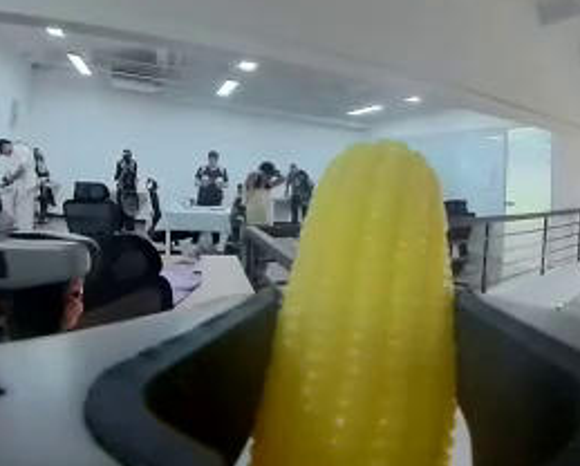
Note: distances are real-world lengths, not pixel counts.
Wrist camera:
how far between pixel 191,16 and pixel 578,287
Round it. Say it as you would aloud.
Five hundred sixty-five centimetres.
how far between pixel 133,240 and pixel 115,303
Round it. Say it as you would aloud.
Twenty centimetres.
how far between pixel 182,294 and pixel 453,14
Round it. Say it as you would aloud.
Three hundred twenty-three centimetres.
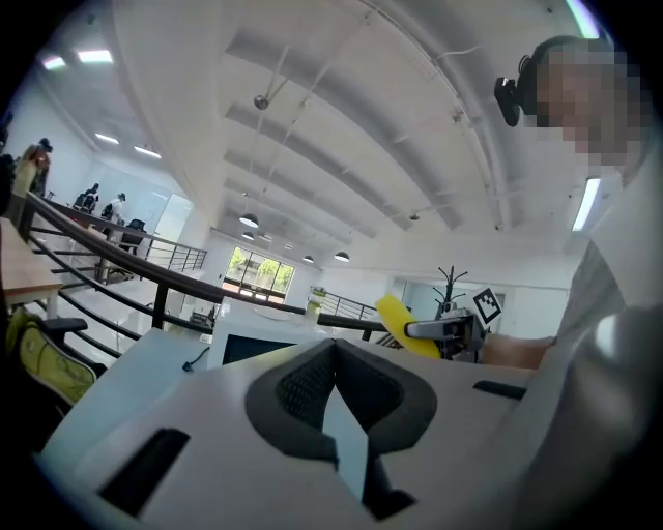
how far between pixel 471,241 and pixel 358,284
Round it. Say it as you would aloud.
Four hundred centimetres.
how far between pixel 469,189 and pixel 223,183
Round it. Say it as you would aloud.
Six hundred eighty centimetres.
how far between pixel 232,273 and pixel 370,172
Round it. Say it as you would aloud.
Seven hundred nine centimetres.
